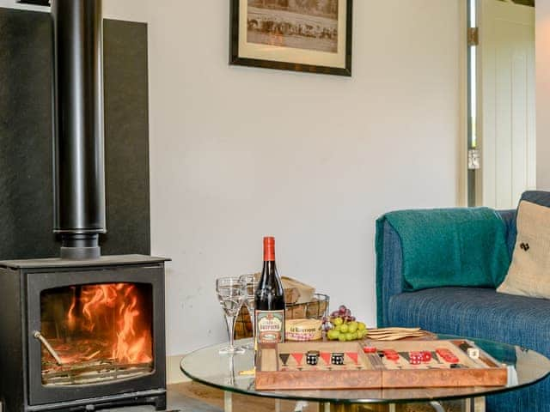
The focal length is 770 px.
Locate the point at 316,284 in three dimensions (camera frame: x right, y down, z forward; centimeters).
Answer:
(21, 39, 383)

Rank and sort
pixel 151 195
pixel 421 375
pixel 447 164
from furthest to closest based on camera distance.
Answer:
1. pixel 447 164
2. pixel 151 195
3. pixel 421 375

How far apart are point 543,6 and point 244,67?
152 centimetres

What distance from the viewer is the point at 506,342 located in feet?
8.41

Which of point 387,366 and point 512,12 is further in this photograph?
point 512,12

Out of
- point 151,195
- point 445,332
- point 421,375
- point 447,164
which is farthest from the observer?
point 447,164

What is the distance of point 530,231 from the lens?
9.86 feet

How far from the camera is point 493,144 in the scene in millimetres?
4430

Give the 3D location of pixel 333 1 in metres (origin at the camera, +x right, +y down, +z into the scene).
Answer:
(0.29, -1.02, 3.84)

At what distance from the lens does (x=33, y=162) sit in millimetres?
2943

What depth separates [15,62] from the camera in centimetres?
291

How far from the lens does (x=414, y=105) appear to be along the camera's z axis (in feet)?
13.7

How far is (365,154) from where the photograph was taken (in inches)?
157

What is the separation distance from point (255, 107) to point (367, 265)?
103cm

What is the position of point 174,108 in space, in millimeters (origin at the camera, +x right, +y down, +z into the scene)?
(-449, -433, 3422)

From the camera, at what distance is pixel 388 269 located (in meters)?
3.13

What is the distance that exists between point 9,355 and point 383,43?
250cm

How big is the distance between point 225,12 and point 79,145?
1200 millimetres

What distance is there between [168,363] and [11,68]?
55.5 inches

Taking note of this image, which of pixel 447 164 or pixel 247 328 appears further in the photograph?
pixel 447 164

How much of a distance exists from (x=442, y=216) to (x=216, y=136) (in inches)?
42.3

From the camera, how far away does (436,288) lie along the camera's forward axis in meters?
3.08

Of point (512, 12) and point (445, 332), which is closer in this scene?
point (445, 332)
